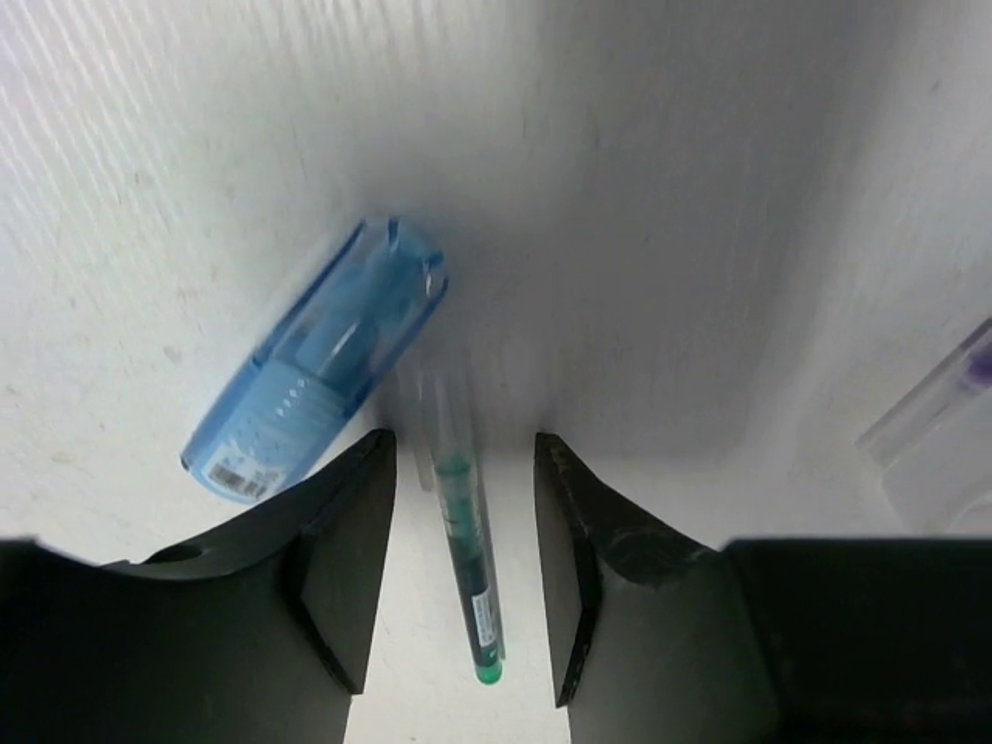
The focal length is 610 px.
the translucent blue tube measured width (centimetres) = 2.4
farther item, the translucent blue tube vs the thin teal pen = thin teal pen
Euclidean distance the thin teal pen located at (470,582) to the translucent blue tube located at (315,382) (centimetres) = 8.3
